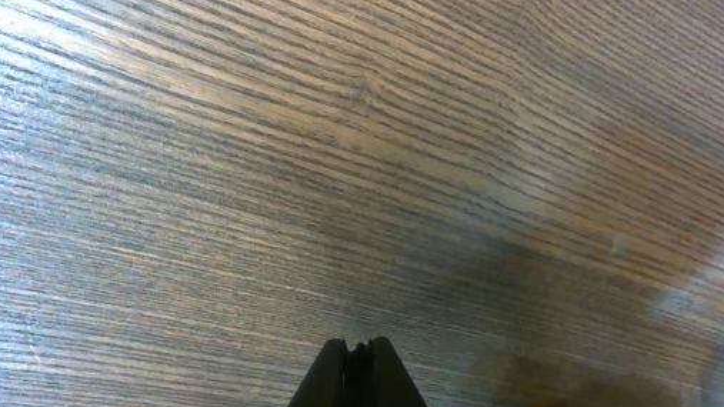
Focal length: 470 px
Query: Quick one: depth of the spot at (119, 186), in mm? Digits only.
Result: 111
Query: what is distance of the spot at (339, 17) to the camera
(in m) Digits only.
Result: 0.118
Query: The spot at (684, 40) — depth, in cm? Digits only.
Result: 15.1
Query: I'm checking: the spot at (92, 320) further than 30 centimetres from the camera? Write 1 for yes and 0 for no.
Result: 0
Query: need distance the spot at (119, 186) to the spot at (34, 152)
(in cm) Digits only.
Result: 1.9
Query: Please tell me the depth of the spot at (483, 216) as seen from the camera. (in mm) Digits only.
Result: 142
